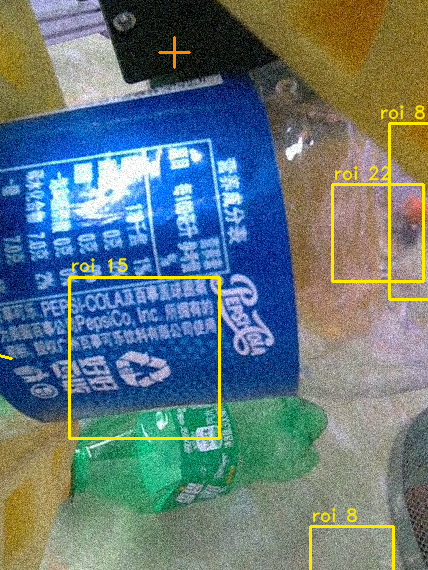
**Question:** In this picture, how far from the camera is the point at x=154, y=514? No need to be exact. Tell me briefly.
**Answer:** Close to 0.22 metres.

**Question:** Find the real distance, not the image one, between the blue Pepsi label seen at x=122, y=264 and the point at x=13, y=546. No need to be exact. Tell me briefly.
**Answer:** Looks like 0.05 metres.

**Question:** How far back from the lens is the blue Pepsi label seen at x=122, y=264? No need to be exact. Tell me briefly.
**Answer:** Depth: 0.05 metres.

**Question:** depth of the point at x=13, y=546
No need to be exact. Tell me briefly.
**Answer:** Roughly 0.07 metres.

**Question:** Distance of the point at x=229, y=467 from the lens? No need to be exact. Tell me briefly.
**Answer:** Roughly 0.20 metres from the viewpoint.

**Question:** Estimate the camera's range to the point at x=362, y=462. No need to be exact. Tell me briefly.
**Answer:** Estimated at 0.30 metres.

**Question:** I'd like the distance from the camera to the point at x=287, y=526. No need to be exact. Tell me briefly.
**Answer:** Maybe 0.25 metres.

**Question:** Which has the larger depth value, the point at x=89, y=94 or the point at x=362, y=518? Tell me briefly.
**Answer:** the point at x=89, y=94

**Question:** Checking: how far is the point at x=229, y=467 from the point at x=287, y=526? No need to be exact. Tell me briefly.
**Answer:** Estimated: 0.08 metres.

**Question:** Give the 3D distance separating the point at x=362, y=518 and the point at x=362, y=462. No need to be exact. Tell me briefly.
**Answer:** The distance is about 0.04 metres.

